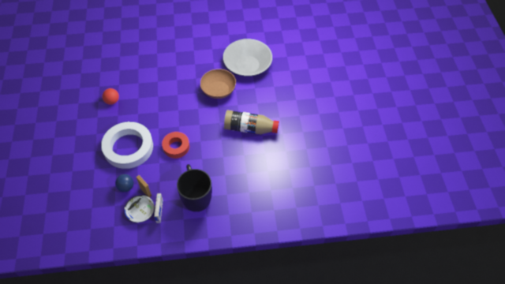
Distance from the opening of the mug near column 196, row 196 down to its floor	6.8 cm
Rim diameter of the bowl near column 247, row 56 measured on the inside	12.1 cm
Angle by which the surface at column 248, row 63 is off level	0 deg
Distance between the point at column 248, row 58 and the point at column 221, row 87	12.5 cm
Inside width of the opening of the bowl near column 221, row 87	8.6 cm
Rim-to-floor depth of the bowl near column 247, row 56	3.0 cm
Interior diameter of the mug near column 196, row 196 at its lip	6.9 cm
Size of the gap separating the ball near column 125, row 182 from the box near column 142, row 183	1.1 cm
